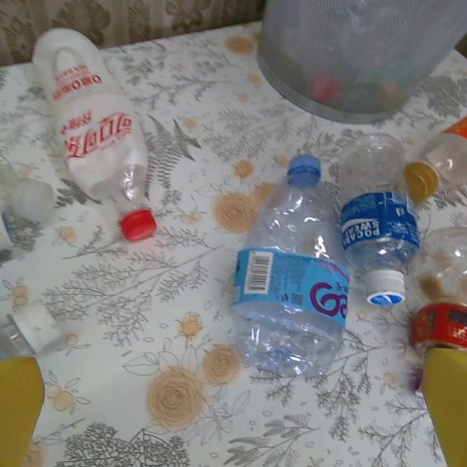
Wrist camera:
(1) Asked to hand over the left-hand one of the two as seen in the picture, which would you give, the white bottle at (x=96, y=121) or the blue-labelled bottle at (x=291, y=281)?
Solution: The white bottle
(2) If the white bottle at (x=96, y=121) had been mistakenly moved to exactly where the blue-labelled bottle at (x=291, y=281) is, which way would it need to go back in the image, right or left?
Solution: Left
